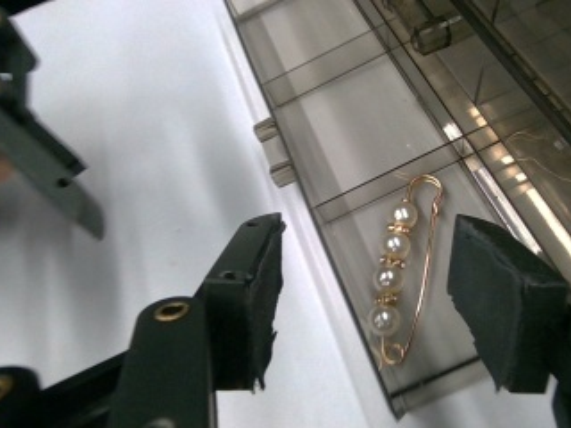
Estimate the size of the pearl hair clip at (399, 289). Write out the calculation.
True span ~ 7.9 cm
Edges: (386, 364), (419, 177)
Span in pixels = sqrt((419 - 386)**2 + (364 - 177)**2) = 190 px
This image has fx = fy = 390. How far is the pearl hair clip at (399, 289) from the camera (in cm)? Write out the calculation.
Distance from the camera = focal length * true span / span in pixels = 390 * 7.9 / 190 = 16.2 cm
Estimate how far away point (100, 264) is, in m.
0.188
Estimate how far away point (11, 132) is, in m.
0.111
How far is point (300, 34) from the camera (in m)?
0.221
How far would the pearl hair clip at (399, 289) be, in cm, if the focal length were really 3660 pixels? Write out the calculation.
Distance from the camera = focal length * true span / span in pixels = 3660 * 7.9 / 190 = 152.2 cm
